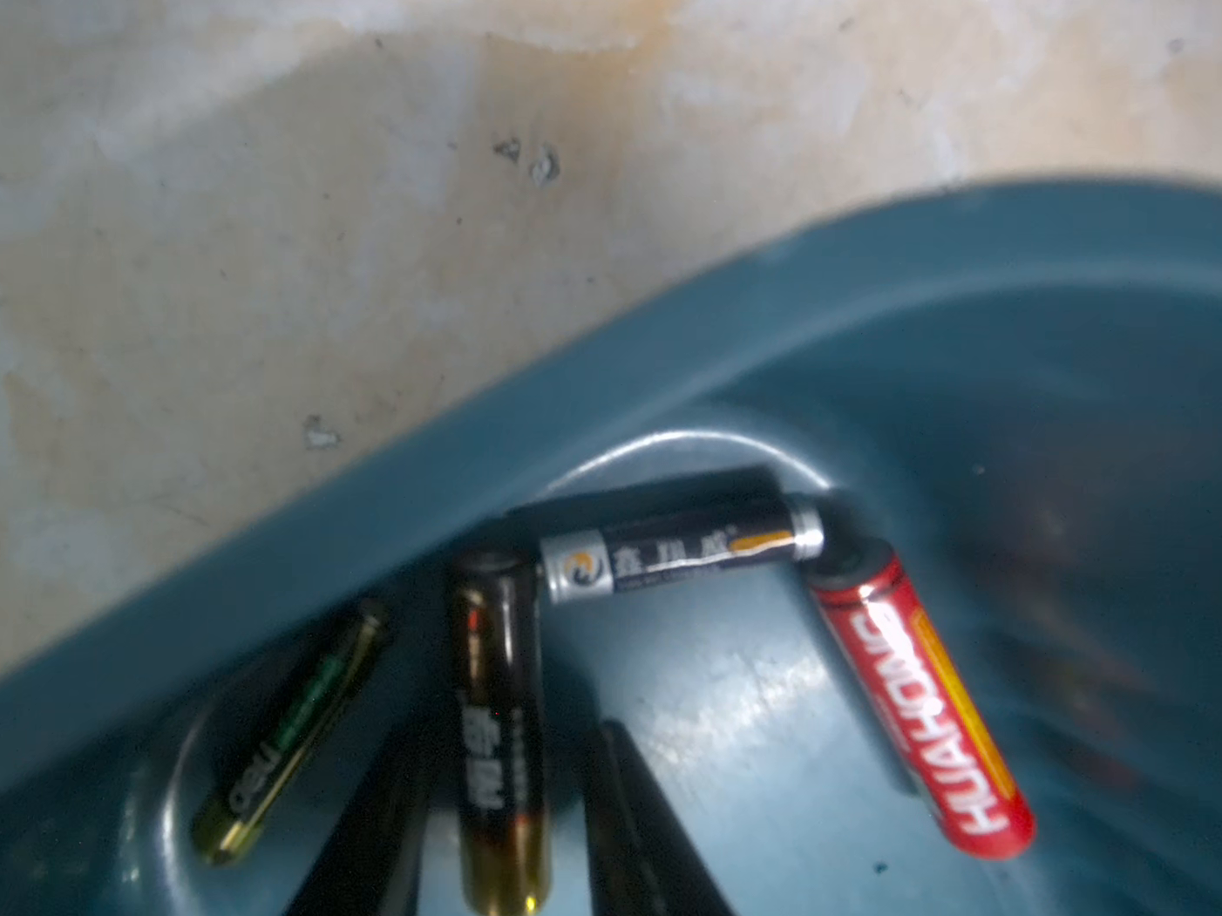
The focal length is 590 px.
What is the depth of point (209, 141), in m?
0.092
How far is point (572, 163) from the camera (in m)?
0.094
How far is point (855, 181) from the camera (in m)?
0.096
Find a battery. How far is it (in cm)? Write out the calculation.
Pixel: (504, 673)
Edges: (460, 738), (541, 735)
Size in pixels = sqrt((541 - 460)^2 + (738 - 735)^2) = 81 px
Physical size ≈ 1.2 cm
Depth = focal length * physical size / size in pixels = 590 * 1.2 / 81 = 8.7 cm
